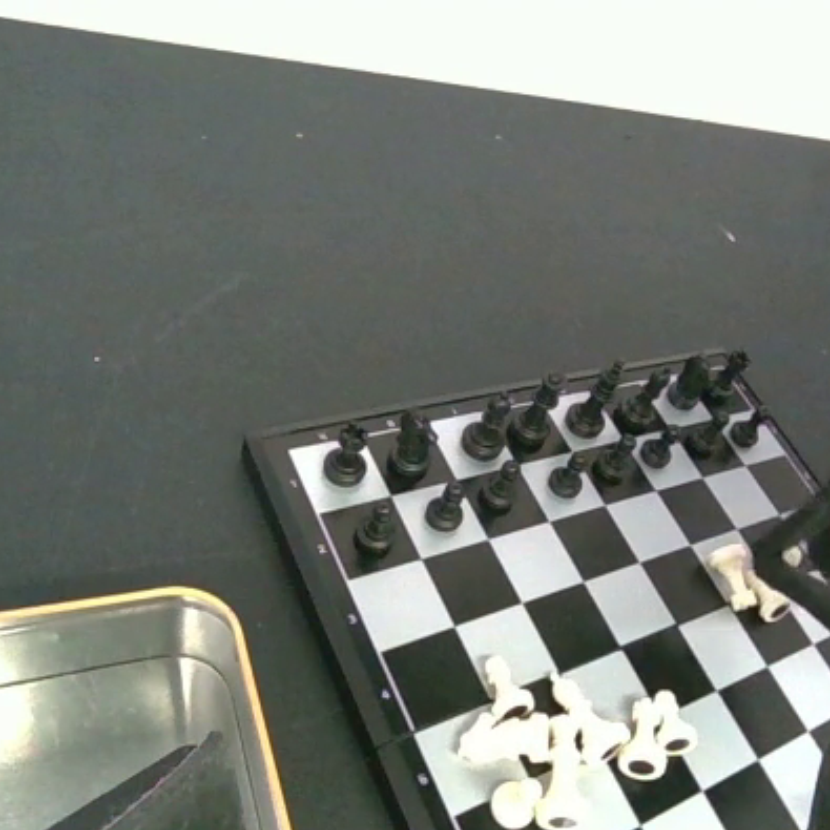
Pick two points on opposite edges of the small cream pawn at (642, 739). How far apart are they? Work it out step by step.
Physical size ≈ 3.0 cm
Edge pixels: (642, 698), (642, 780)
Size in pixels = 780 - 698 = 82 px
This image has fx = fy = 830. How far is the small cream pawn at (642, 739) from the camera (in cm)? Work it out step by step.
Distance from the camera = focal length · physical size / size in pixels = 830 · 3.0 / 82 = 30.4 cm
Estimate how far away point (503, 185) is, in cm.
52.6
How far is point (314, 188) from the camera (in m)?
0.463
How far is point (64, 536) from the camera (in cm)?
30.4
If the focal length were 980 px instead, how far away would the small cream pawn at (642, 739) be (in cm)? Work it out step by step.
Distance from the camera = focal length · physical size / size in pixels = 980 · 3.0 / 82 = 35.9 cm
